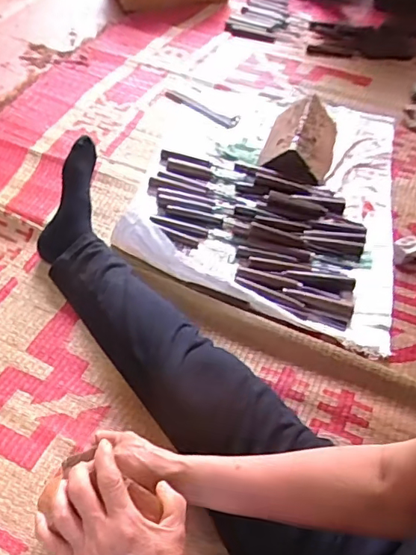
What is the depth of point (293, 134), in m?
0.975
